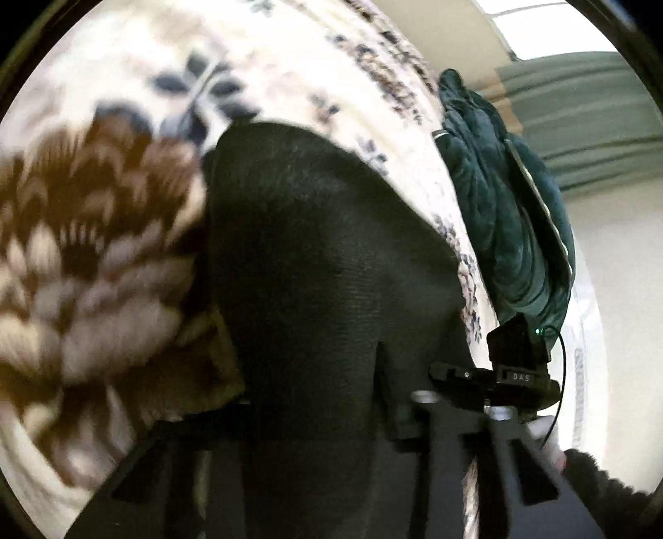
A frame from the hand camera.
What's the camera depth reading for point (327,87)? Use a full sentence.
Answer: Point (327,87) lies at roughly 19.1 cm from the camera.
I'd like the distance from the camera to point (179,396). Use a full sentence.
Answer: Seen from the camera, point (179,396) lies at a depth of 7.4 cm.
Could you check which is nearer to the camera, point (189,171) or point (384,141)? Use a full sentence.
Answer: In the comparison between point (189,171) and point (384,141), the closer to the camera is point (189,171).
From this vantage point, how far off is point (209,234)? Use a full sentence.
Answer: From the viewpoint of this photo, point (209,234) is 9.4 cm away.
